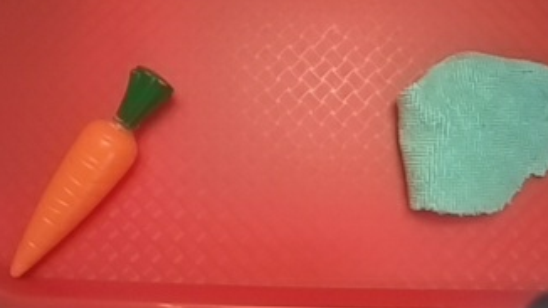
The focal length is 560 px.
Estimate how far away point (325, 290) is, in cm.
29.6
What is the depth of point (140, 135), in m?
0.303
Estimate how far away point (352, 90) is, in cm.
30.6
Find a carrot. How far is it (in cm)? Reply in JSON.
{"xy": [81, 184], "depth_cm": 28.6}
